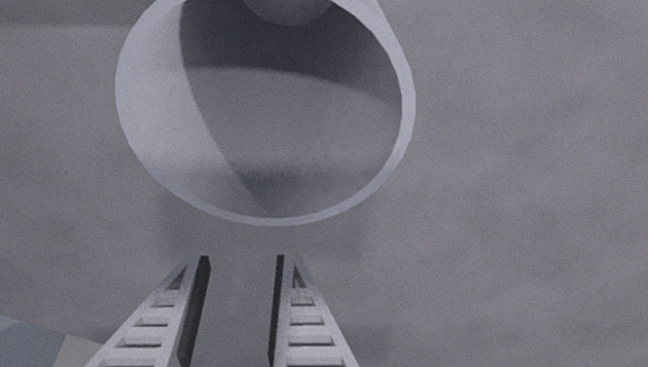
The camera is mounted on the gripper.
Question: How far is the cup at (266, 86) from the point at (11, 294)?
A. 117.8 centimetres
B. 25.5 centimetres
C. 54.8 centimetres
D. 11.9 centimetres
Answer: B. 25.5 centimetres

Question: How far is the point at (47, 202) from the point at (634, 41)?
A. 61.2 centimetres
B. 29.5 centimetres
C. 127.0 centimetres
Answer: B. 29.5 centimetres

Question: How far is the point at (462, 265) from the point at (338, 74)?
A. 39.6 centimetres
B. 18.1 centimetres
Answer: B. 18.1 centimetres

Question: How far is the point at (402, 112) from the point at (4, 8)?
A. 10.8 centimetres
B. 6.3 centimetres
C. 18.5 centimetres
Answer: C. 18.5 centimetres

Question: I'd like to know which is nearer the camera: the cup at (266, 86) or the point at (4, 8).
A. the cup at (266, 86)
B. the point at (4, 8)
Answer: A. the cup at (266, 86)

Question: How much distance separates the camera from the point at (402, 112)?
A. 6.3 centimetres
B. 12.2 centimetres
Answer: B. 12.2 centimetres

